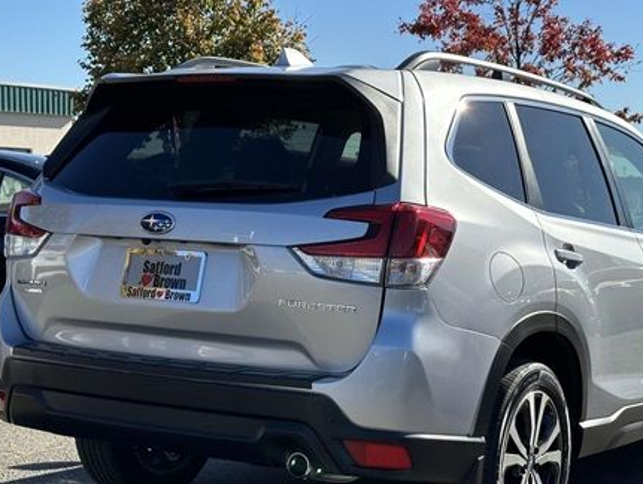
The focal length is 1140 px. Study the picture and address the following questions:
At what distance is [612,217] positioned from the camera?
5241mm

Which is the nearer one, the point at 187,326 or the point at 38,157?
the point at 187,326

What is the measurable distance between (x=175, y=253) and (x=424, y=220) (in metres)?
0.89

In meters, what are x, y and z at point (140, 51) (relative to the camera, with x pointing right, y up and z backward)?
(-4.11, 4.33, -26.39)

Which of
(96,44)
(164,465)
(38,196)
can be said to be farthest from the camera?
(96,44)

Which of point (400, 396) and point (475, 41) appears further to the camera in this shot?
point (475, 41)

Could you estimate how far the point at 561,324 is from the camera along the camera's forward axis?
451cm

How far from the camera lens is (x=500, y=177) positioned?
4.46 metres

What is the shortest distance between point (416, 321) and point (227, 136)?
102 cm

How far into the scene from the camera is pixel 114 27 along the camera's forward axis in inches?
1039

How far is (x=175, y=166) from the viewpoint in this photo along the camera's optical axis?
4.24 m

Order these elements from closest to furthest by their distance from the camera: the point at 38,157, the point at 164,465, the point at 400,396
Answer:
the point at 400,396 < the point at 164,465 < the point at 38,157

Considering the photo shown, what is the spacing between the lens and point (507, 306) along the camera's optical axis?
4.16 m

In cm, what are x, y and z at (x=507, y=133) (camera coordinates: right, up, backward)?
(76, 44, -465)

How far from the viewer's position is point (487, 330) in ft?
13.2

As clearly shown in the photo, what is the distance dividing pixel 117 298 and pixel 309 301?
75 cm

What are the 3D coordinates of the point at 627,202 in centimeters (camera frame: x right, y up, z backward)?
(147, 19, -544)

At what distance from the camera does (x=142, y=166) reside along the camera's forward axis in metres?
4.32

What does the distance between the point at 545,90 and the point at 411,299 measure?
192cm

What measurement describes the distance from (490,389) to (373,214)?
79 cm

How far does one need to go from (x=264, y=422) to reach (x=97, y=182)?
1.19 m

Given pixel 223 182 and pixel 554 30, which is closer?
pixel 223 182

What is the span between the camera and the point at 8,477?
567 cm
